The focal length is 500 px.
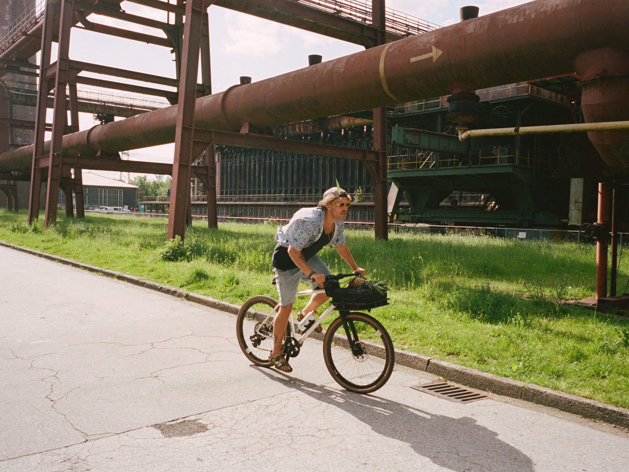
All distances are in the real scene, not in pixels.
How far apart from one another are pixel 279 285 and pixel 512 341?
9.10ft

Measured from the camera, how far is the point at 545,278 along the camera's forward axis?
10.2m

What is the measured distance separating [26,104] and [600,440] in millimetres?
41942

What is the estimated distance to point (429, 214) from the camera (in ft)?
87.3

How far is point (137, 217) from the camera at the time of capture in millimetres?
39224

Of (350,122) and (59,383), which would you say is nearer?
(59,383)

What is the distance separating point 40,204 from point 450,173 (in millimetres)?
39188

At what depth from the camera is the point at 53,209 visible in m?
20.3

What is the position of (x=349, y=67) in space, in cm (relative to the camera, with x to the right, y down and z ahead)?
(70, -336, 1001)

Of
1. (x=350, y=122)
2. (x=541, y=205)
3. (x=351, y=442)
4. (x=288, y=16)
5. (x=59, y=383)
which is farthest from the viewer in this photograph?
(x=350, y=122)

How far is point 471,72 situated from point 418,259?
4.91 meters

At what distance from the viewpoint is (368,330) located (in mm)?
4777

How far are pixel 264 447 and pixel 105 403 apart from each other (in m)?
1.52

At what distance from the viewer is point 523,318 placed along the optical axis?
670 cm

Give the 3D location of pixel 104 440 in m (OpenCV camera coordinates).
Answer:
(-1.41, 1.37, 3.37)

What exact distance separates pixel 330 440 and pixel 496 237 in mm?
17252

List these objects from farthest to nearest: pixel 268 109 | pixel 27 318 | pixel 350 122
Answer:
pixel 350 122 → pixel 268 109 → pixel 27 318

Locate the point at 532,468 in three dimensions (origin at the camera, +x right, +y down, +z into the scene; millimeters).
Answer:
(1359, 1447, 3114)

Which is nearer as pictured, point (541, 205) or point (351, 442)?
point (351, 442)

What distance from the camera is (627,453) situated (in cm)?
340

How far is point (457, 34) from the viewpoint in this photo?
811 centimetres

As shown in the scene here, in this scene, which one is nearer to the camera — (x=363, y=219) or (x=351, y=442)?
(x=351, y=442)

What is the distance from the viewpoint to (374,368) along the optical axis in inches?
191
